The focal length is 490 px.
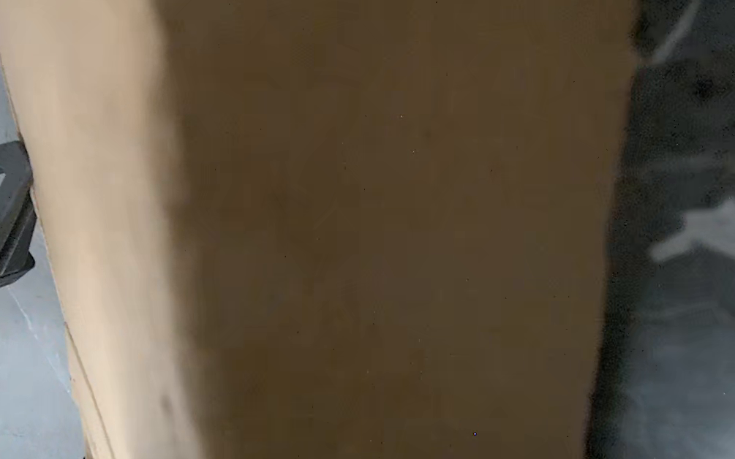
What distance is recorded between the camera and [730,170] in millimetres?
65

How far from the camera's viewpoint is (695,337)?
0.229 feet

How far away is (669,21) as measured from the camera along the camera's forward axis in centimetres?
6.8

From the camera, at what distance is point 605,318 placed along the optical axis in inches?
3.09

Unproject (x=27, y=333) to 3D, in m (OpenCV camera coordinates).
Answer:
(-0.469, 0.134, 0.614)

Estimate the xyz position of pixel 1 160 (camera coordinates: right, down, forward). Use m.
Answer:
(-0.191, -0.033, 0.241)

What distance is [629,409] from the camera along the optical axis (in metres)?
0.077

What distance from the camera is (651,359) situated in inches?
2.93

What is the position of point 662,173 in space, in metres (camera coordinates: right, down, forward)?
(0.037, -0.006, 0.071)

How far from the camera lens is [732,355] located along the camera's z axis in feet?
0.220

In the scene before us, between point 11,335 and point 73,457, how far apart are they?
22.0 cm

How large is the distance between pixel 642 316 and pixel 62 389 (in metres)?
0.790

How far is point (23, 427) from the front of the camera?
62.9 centimetres

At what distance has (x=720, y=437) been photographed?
0.069m
